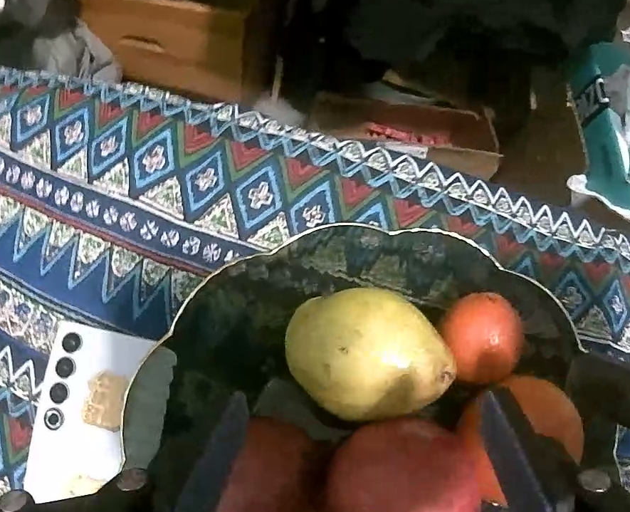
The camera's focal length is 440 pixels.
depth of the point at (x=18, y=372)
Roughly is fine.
21 cm

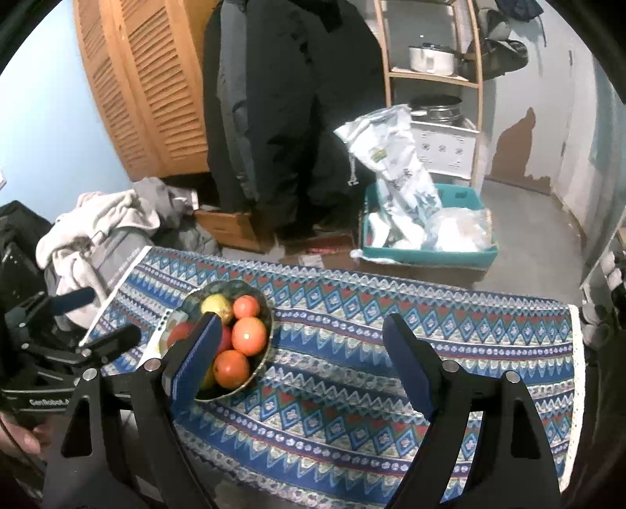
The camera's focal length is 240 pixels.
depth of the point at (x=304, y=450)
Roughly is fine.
25 cm

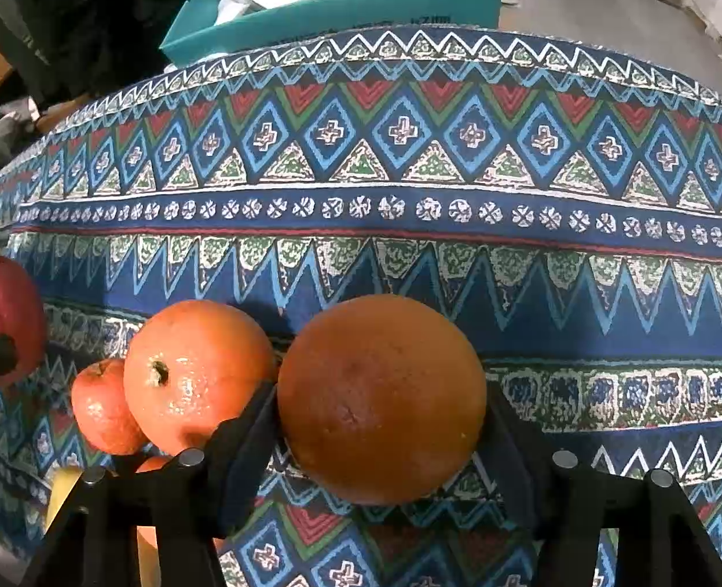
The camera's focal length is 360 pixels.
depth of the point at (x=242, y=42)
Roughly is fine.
28 cm

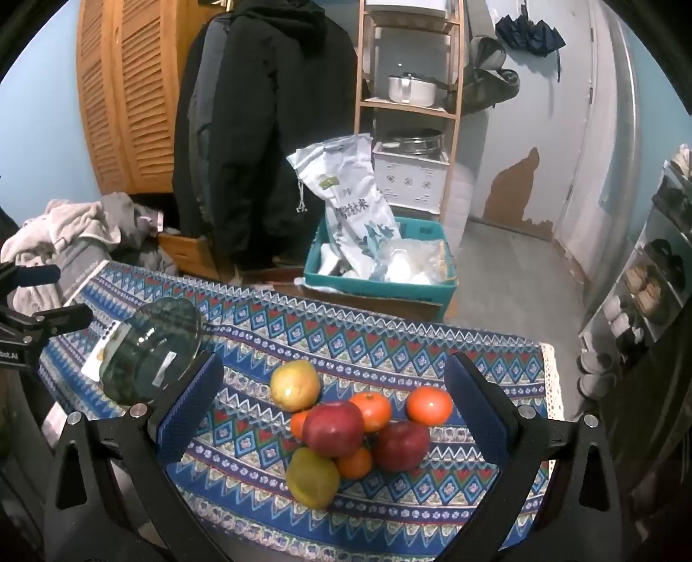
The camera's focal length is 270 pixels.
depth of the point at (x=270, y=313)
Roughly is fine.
47 cm

